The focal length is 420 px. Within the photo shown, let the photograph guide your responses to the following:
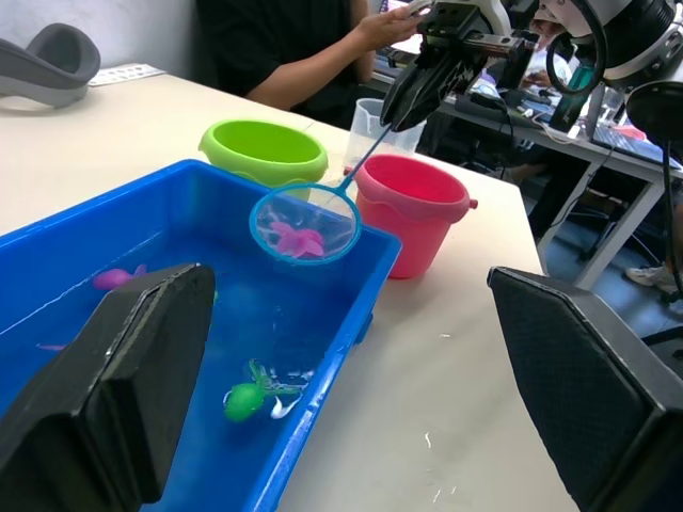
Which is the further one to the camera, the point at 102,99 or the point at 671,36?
the point at 102,99

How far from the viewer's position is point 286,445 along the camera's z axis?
0.573 ft

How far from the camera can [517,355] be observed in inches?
3.34

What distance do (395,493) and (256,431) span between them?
89 millimetres

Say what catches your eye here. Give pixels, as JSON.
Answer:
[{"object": "clear cup", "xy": [367, 116]}, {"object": "person", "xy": [311, 53]}]

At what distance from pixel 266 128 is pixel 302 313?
208 millimetres

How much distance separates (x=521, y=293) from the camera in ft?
0.28

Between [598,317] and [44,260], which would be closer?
[598,317]

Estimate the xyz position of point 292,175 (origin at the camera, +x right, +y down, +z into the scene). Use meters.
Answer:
(-0.040, -0.068, 0.361)

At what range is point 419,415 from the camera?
29.4 cm

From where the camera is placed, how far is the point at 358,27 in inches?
35.43

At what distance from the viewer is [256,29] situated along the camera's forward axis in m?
0.91

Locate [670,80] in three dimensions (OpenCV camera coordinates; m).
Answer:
(0.270, -0.142, 0.338)

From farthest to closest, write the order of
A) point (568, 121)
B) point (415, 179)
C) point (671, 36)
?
point (568, 121)
point (415, 179)
point (671, 36)

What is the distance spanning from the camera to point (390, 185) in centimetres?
44.2

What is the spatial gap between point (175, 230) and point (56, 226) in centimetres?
10.7

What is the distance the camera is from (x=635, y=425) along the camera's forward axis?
0.06m

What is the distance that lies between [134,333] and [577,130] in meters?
1.48
